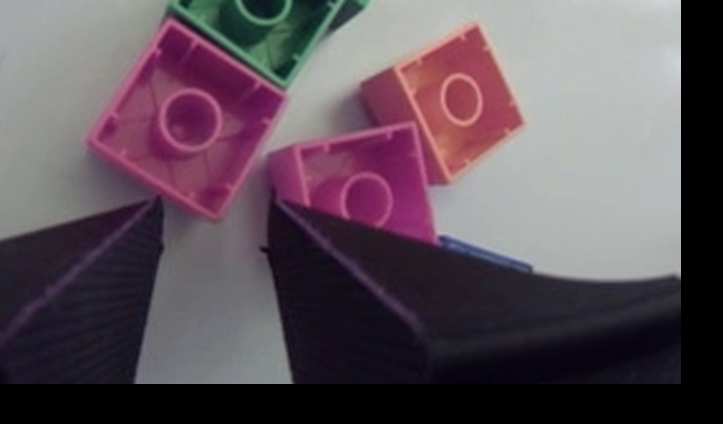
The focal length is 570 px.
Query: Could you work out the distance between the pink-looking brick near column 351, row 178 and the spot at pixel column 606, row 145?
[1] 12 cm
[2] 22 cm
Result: 1
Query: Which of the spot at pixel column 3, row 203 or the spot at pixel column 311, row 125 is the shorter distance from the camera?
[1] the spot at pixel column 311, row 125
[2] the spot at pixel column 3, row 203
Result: 2
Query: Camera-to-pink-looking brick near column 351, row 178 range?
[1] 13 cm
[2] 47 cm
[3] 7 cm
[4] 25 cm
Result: 1
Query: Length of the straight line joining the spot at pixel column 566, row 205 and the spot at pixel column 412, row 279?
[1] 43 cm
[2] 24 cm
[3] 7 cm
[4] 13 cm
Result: 4
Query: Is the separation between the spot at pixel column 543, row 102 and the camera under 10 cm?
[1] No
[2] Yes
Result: 1
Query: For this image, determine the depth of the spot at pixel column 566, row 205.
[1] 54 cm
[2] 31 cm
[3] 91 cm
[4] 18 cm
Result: 4
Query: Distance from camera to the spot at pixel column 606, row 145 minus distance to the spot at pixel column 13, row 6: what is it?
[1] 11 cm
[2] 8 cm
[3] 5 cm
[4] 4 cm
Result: 2
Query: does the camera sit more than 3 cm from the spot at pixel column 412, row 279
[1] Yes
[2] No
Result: 1
